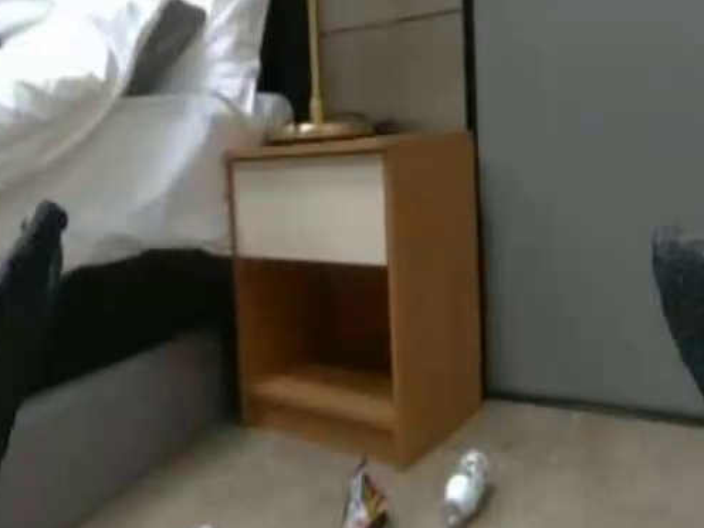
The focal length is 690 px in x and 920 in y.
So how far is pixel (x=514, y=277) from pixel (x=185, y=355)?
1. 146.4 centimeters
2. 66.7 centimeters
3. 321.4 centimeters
2
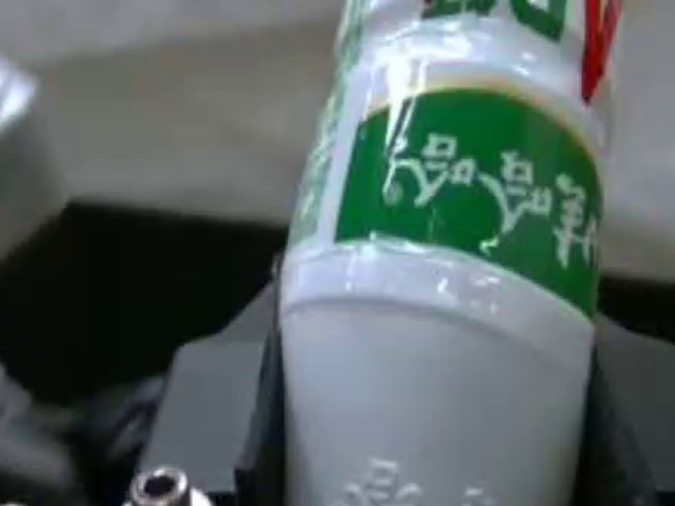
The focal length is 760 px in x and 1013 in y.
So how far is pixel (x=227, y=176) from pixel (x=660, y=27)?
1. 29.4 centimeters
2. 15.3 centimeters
1
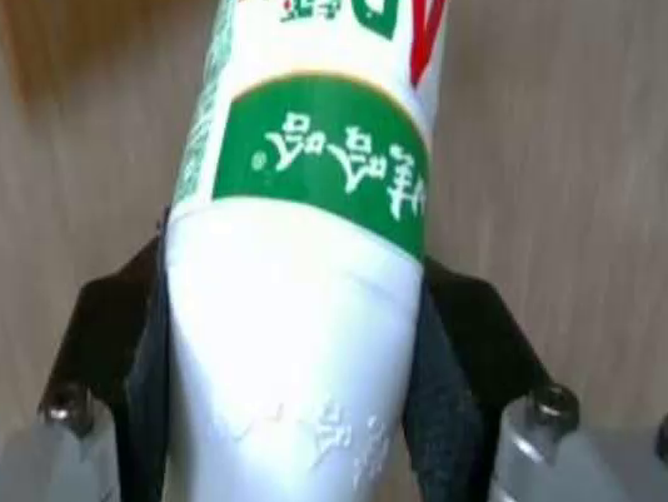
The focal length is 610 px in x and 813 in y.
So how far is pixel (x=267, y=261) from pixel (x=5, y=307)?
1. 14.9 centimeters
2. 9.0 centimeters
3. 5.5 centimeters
1
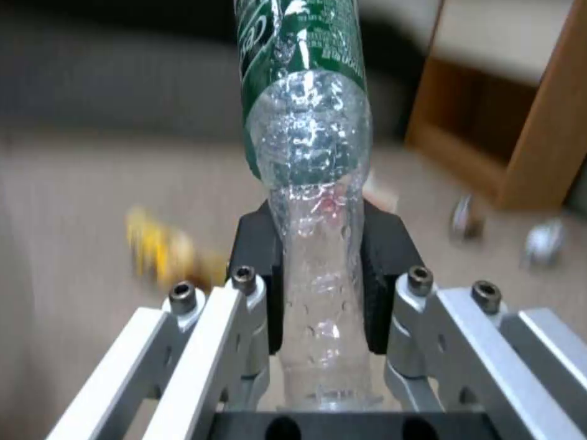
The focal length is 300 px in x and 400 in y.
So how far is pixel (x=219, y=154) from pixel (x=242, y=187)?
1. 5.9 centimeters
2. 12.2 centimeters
2
